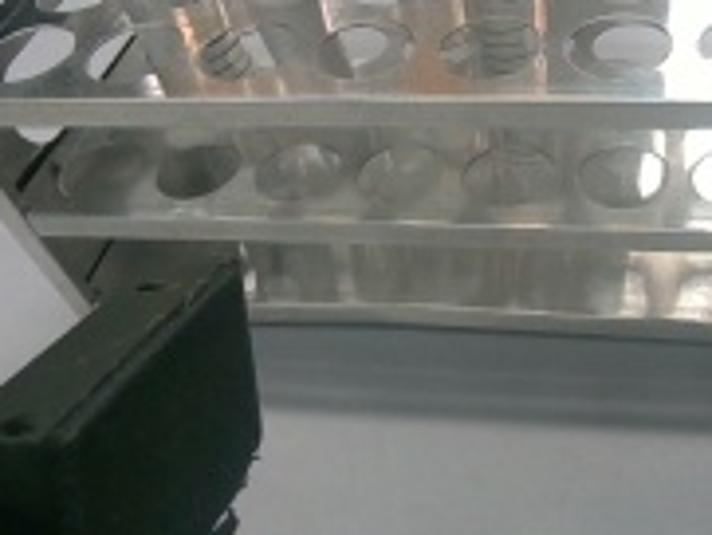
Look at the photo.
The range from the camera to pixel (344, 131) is 0.17 m.
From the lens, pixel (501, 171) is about 0.17 m away.
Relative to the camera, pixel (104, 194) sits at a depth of 0.20 m.
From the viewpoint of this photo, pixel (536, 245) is 0.17 m away.
